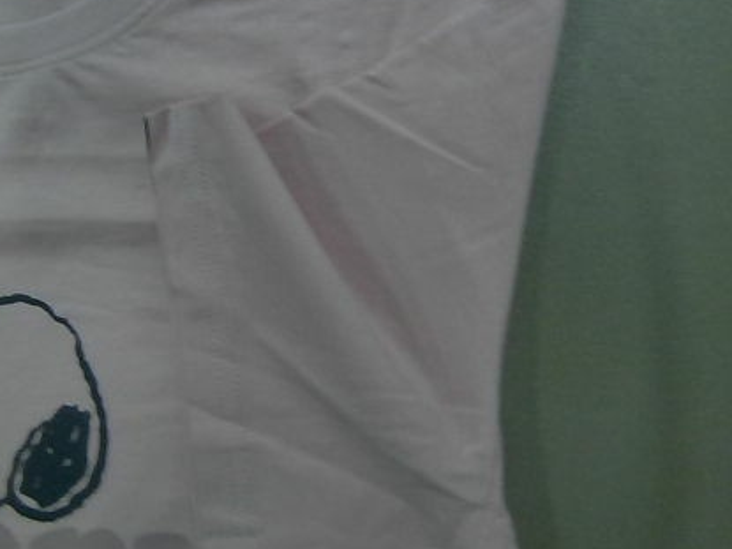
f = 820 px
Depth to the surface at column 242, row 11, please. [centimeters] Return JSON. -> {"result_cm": 29.4}
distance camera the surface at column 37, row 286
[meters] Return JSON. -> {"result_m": 0.294}
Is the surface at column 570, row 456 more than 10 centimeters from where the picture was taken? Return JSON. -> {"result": true}
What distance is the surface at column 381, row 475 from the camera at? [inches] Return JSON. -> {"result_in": 10.8}
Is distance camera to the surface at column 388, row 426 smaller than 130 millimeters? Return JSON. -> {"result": false}
